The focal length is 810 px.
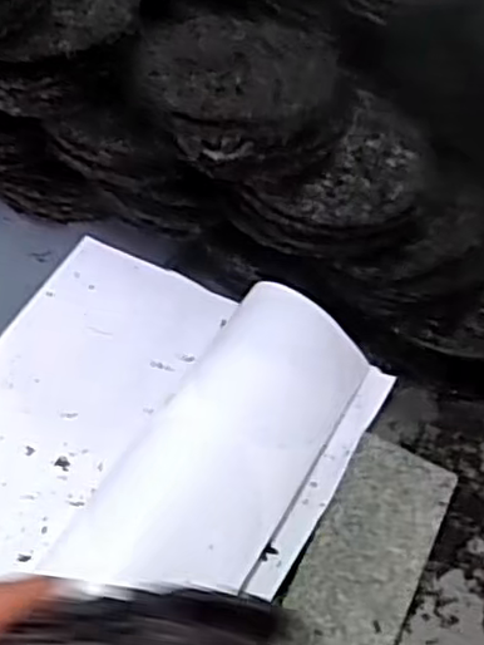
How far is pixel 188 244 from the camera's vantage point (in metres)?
0.925

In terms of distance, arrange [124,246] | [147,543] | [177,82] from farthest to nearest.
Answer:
[124,246] > [177,82] > [147,543]

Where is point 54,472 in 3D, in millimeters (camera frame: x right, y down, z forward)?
(-177, 142, 754)

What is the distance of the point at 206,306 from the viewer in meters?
0.876

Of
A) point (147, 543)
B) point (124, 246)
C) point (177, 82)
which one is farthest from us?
point (124, 246)

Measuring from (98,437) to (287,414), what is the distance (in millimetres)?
185

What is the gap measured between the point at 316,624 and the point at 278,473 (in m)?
0.133

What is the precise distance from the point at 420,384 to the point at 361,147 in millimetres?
257

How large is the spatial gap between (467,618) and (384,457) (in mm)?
158

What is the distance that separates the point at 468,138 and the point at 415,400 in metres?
0.340

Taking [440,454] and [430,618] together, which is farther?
[440,454]

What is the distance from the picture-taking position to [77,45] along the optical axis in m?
0.784

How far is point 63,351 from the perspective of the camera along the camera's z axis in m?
0.837

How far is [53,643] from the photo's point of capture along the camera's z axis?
293 millimetres

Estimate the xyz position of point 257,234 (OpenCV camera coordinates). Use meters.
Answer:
(0.015, -0.088, 0.813)

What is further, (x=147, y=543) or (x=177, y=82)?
(x=177, y=82)

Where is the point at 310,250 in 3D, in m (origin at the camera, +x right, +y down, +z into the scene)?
(0.065, -0.070, 0.795)

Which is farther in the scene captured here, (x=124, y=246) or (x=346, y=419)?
(x=124, y=246)

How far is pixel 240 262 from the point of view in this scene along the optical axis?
0.891 m

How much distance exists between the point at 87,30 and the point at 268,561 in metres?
0.547

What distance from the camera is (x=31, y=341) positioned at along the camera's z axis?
844 millimetres

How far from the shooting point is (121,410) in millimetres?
795

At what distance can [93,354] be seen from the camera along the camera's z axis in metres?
0.833
